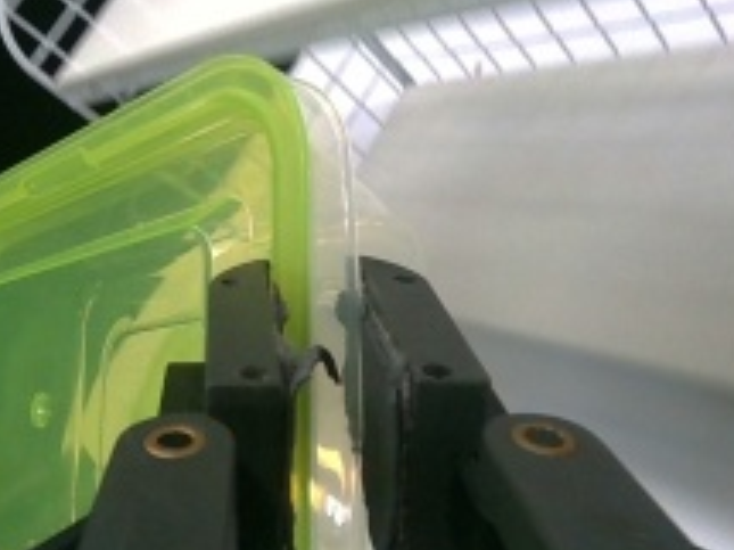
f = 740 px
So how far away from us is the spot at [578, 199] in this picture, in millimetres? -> About 352 mm.
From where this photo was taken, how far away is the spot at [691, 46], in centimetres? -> Approximately 36.0 cm.
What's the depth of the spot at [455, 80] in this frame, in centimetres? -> Estimated at 46.7 cm.
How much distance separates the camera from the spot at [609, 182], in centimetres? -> Looks like 34.6 cm.
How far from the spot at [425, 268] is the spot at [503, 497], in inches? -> It comes to 12.8 in.
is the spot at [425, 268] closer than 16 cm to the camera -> No.
